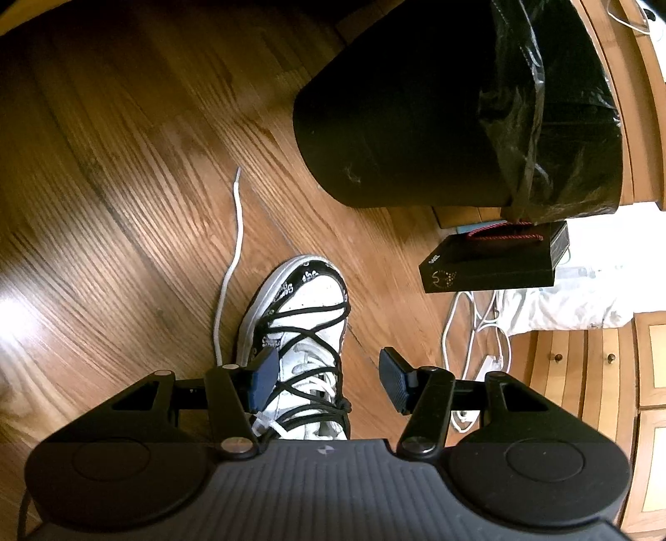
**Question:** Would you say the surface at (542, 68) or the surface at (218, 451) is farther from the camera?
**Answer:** From the camera's viewpoint, the farther of the surface at (542, 68) and the surface at (218, 451) is the surface at (542, 68).

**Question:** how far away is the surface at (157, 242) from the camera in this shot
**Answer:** Measured from the camera, the surface at (157, 242) is 22.4 centimeters away.

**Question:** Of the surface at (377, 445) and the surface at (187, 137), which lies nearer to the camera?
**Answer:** Of the surface at (377, 445) and the surface at (187, 137), the lower depth value goes to the surface at (377, 445).

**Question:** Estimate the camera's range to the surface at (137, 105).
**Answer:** The distance from the camera to the surface at (137, 105) comes out to 20.3 centimeters.

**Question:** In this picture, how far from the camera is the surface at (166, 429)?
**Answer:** From where the picture was taken, the surface at (166, 429) is about 6.4 centimeters away.

